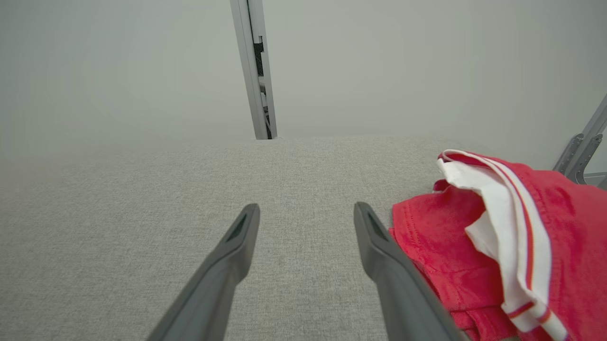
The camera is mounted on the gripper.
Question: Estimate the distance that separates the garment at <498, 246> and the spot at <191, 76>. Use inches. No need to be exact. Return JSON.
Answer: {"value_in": 26}

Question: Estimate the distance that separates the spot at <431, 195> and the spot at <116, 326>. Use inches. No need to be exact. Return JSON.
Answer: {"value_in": 11}

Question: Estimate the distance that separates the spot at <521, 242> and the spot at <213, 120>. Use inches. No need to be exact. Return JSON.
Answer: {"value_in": 26}

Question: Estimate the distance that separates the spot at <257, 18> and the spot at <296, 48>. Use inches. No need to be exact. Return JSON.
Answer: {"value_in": 4}

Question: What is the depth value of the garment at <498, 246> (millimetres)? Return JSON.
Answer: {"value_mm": 147}

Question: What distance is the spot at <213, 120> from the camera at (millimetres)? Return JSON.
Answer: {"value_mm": 651}

